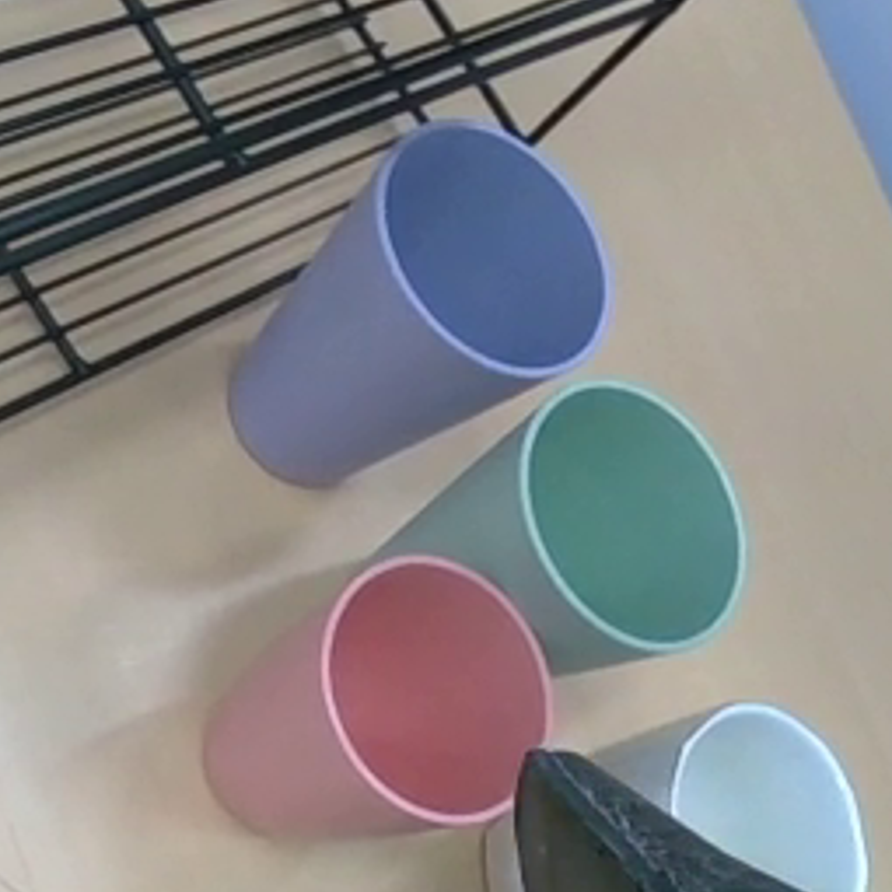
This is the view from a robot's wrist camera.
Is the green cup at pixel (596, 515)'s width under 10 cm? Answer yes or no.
Yes.
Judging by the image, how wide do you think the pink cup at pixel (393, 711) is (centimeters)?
10.4 cm.
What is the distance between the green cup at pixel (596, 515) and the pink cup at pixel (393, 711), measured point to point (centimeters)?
9.6 cm.
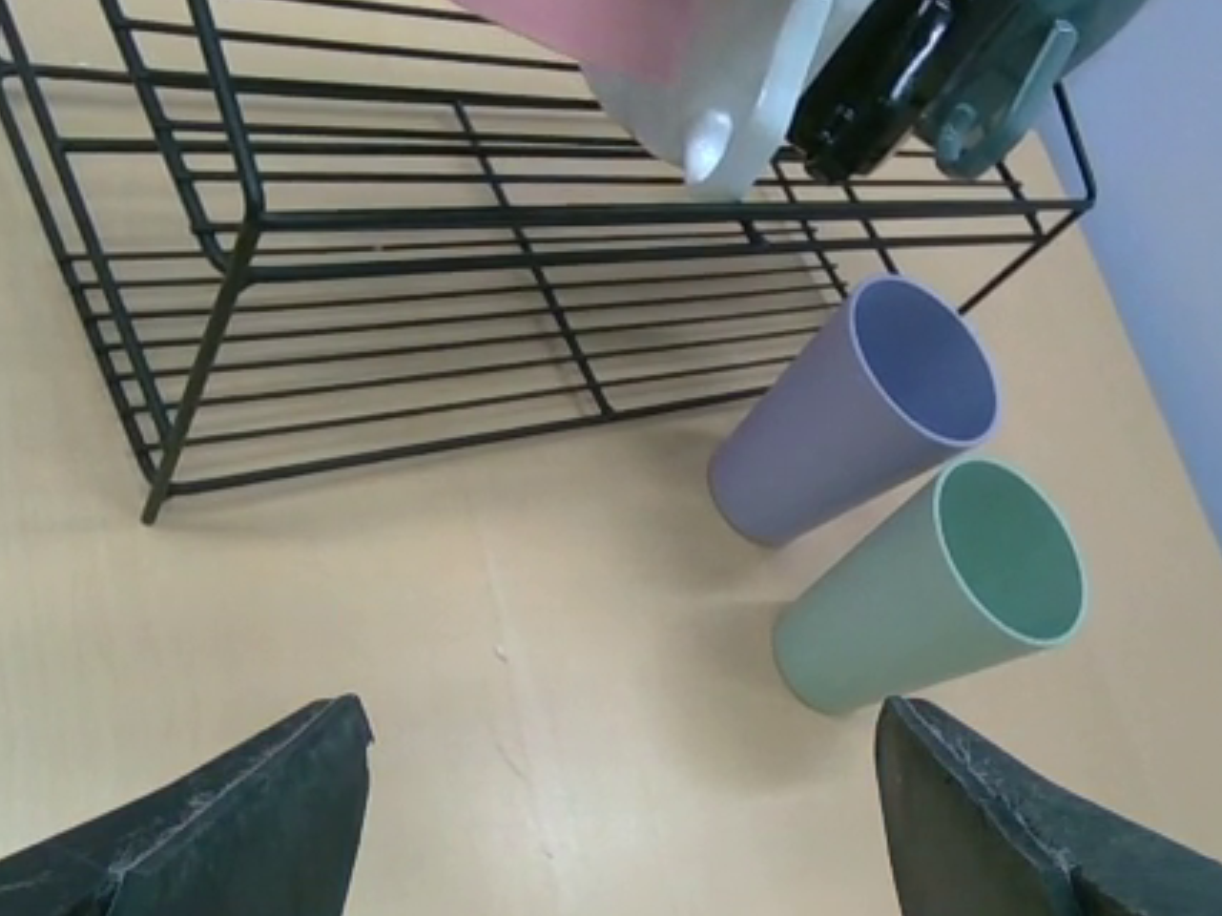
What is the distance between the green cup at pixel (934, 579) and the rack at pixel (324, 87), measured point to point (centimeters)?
35.8 cm.
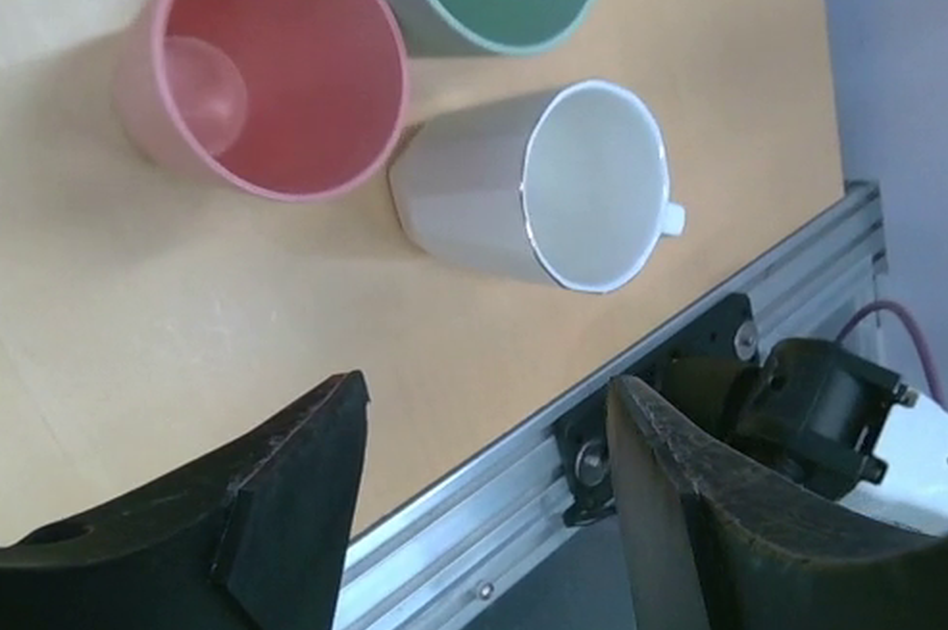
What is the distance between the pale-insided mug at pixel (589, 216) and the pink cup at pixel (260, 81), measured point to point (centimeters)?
14.5 cm.
